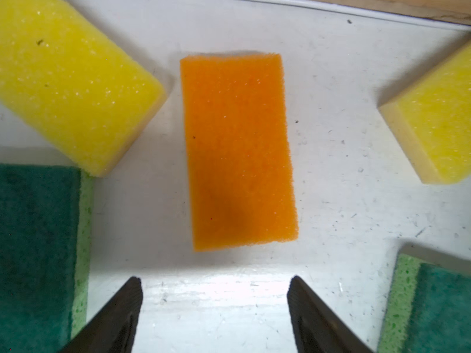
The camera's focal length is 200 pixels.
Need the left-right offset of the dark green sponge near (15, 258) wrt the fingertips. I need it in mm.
Left by 111 mm
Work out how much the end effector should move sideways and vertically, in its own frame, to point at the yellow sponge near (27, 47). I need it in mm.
Left by 107 mm; up by 97 mm
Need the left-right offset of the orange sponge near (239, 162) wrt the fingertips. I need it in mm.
Right by 18 mm
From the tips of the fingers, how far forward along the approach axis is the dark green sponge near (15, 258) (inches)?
0.8 in
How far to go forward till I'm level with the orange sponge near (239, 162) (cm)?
5.8 cm
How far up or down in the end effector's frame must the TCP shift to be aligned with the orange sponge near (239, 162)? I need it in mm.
Up by 34 mm
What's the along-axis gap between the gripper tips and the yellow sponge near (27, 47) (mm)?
74 mm
